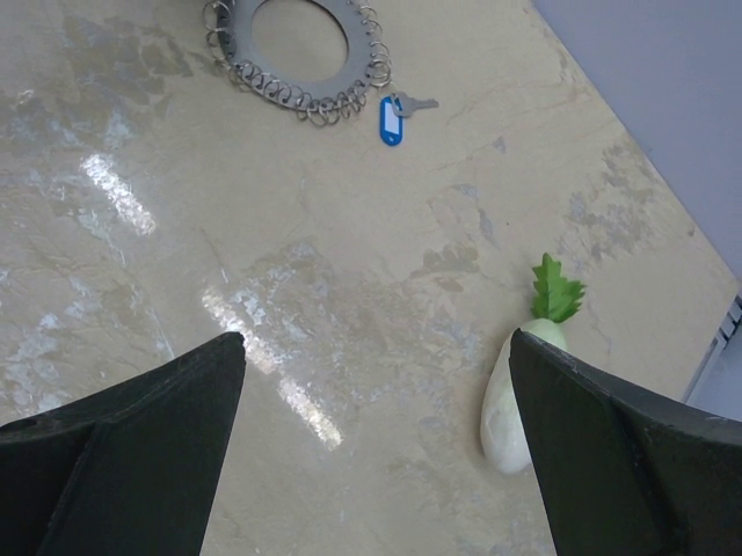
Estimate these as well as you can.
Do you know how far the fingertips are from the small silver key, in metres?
About 0.339 meters.
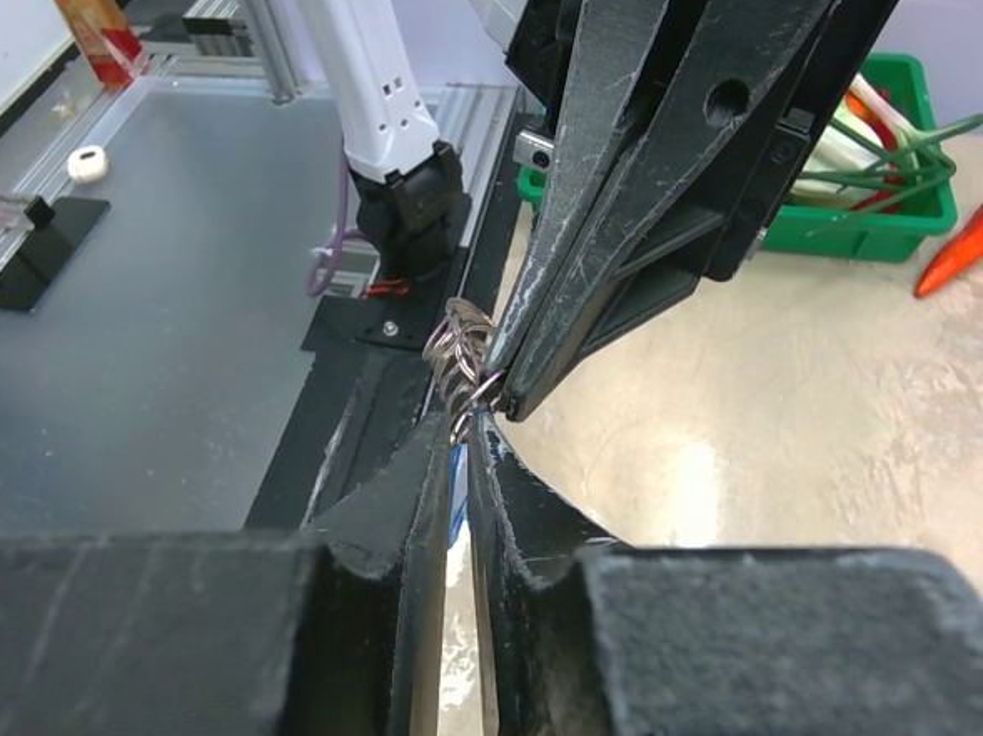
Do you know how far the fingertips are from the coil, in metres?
About 0.020 meters.
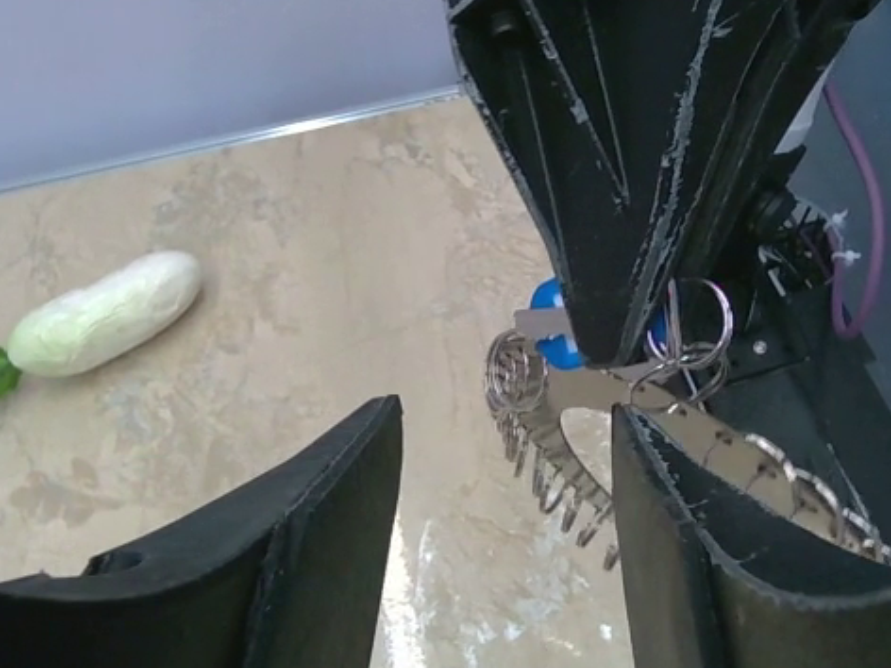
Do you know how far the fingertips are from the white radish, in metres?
About 0.449 meters.
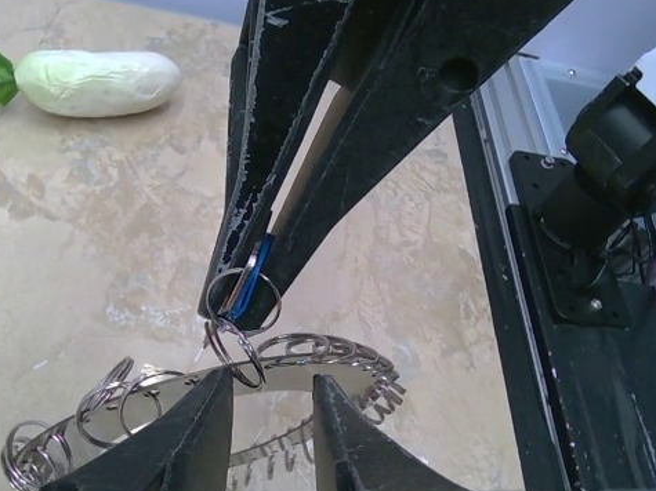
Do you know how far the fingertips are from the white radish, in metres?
About 0.377 meters.
